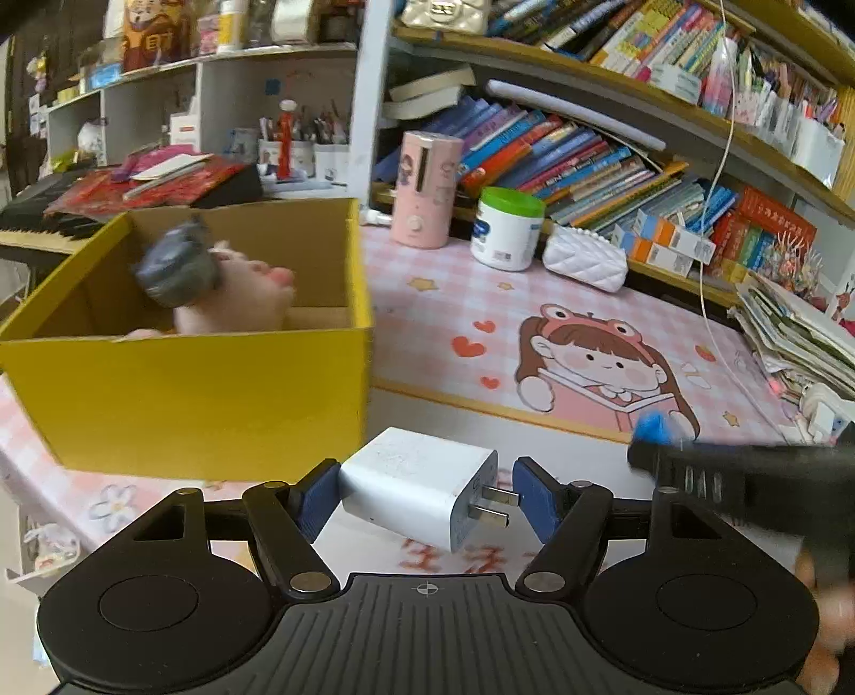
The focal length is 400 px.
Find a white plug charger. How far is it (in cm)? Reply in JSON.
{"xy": [422, 484], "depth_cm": 12.8}
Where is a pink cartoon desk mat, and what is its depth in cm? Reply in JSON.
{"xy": [588, 321], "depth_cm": 46.8}
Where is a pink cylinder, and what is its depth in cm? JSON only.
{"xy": [425, 190], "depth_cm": 50.0}
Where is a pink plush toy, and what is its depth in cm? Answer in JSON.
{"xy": [241, 294], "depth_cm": 23.2}
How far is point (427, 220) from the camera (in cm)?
52.9
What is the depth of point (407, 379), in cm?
33.5
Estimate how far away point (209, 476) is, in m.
0.22
